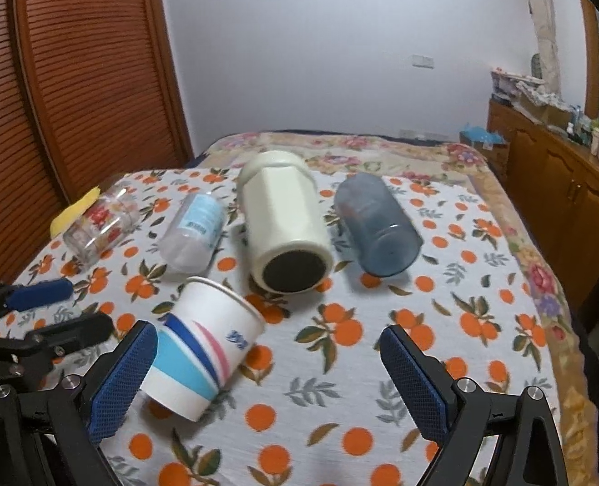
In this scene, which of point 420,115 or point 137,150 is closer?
point 137,150

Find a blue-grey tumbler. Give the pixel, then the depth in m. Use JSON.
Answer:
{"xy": [376, 228], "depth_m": 0.238}

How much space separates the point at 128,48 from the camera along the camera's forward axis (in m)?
0.779

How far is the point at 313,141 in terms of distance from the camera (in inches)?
51.49

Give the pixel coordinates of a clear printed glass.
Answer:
(103, 225)

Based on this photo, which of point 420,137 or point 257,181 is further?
point 420,137

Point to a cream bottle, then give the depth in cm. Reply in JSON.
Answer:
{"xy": [283, 225], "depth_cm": 21.8}

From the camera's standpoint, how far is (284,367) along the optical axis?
197 mm

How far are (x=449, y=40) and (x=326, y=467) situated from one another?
2318mm

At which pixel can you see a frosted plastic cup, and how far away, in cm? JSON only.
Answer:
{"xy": [194, 235], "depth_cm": 25.0}

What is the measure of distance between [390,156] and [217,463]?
1238mm

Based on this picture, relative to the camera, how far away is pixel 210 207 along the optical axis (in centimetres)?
28.5

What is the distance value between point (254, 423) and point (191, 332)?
7.9 cm

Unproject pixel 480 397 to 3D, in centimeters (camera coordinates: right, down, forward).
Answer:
(5.6, 4.5, 6.2)

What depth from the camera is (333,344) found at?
0.211m

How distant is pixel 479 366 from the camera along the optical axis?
0.181m

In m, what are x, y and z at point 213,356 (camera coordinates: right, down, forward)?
(-0.050, 0.069, 0.153)

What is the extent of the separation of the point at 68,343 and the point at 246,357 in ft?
0.446

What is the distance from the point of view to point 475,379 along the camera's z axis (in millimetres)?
172

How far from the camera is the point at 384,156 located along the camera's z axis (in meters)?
1.146

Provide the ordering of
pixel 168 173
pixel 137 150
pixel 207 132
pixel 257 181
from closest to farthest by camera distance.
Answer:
pixel 257 181, pixel 168 173, pixel 137 150, pixel 207 132
